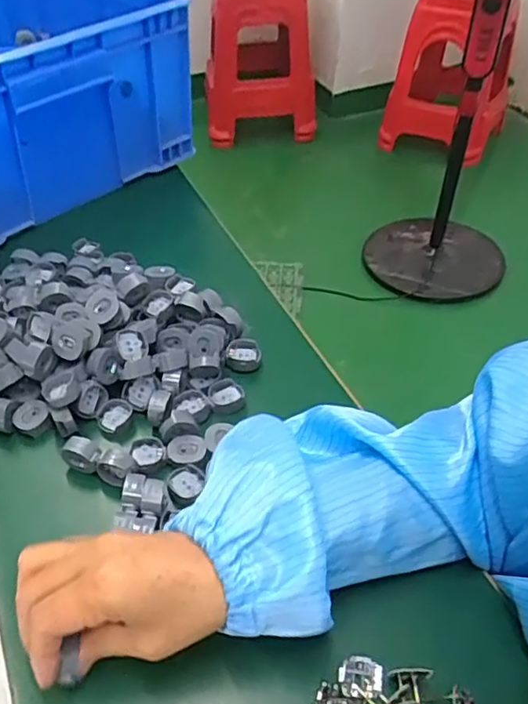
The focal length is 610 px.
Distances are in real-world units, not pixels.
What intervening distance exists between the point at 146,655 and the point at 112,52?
559 mm

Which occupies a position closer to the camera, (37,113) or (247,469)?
(247,469)

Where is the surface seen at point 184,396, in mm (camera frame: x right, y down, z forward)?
(-63, 36, 483)

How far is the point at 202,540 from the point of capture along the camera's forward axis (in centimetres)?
31.5

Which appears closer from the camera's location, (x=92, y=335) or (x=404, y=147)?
(x=92, y=335)

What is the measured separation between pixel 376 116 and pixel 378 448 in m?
2.255

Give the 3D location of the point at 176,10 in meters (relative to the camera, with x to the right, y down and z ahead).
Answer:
(-0.089, -0.338, 0.647)

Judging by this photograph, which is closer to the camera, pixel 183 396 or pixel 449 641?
pixel 449 641

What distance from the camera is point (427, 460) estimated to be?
0.377 metres

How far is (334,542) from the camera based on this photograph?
1.104 ft

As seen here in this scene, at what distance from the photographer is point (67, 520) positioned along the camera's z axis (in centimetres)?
41.5

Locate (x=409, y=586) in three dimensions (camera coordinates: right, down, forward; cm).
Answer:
(9.3, 14.9, 38.4)

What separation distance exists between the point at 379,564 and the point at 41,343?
0.969 ft

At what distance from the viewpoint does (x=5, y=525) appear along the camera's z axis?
405 millimetres

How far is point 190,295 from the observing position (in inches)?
21.03

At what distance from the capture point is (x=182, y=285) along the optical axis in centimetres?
56.0

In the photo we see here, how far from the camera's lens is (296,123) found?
89.77 inches

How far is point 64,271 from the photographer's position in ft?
1.940

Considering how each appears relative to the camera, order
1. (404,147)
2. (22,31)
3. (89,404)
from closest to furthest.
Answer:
(89,404) → (22,31) → (404,147)

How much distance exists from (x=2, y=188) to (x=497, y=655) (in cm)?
58.6

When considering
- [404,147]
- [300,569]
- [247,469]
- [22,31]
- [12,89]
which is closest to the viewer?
[300,569]

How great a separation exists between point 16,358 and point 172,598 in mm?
249

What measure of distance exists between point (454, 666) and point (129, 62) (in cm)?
61.2
